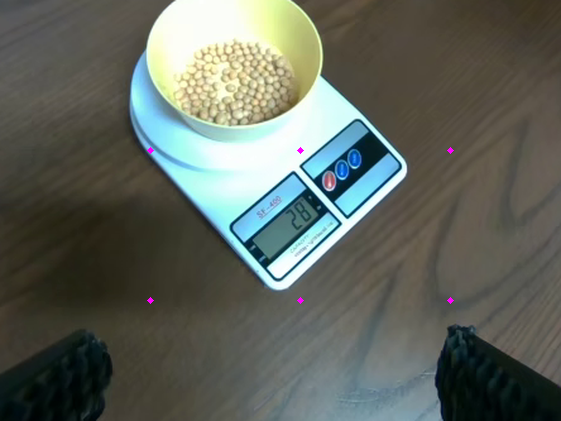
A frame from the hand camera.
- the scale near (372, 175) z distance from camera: 13.1 inches
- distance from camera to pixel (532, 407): 2.7 inches
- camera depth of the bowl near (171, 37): 11.6 inches
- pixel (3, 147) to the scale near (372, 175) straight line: 11.9 inches
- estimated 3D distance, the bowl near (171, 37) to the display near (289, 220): 6.3 inches
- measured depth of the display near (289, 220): 12.3 inches
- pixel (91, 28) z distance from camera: 14.9 inches
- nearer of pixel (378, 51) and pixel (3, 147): pixel (3, 147)
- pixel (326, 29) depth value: 15.7 inches
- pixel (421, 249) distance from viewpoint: 13.2 inches
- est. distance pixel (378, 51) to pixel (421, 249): 7.8 inches
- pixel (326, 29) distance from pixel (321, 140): 5.4 inches
